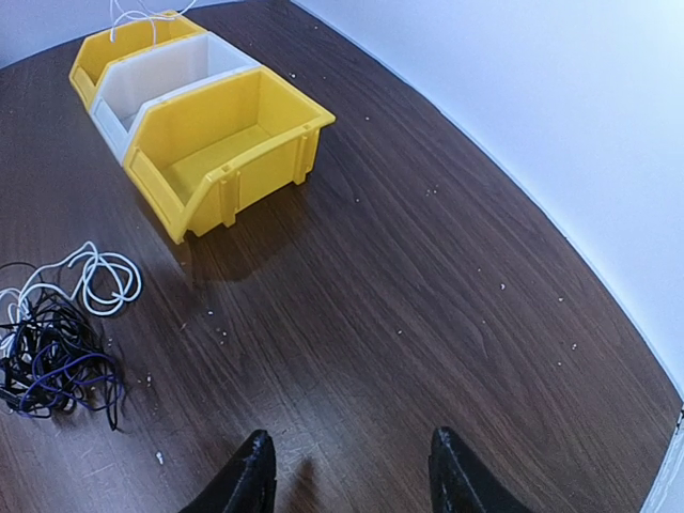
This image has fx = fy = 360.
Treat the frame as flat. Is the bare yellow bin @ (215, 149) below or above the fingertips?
above
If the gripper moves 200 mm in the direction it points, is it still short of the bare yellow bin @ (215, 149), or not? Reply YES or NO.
YES
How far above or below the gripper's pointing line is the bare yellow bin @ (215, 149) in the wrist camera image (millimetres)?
up: 44 mm
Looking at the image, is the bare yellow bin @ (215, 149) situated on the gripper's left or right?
left
